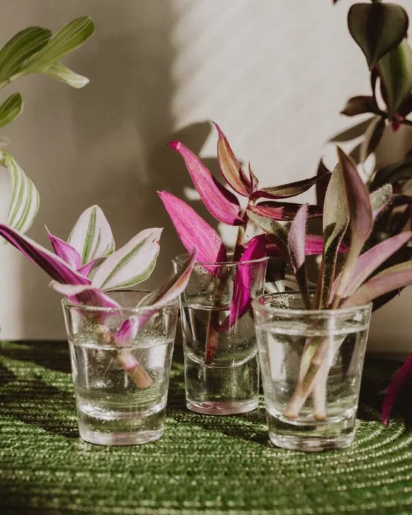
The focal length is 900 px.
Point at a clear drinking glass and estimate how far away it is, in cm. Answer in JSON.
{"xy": [221, 336], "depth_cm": 44.2}
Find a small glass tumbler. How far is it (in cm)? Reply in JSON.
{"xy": [310, 370], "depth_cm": 38.5}
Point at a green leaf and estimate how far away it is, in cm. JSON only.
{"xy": [332, 233], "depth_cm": 40.3}
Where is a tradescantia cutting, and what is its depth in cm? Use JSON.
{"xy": [233, 214], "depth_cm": 45.7}
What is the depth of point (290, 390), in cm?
39.0
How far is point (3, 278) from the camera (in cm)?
57.3
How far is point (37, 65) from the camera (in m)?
0.457
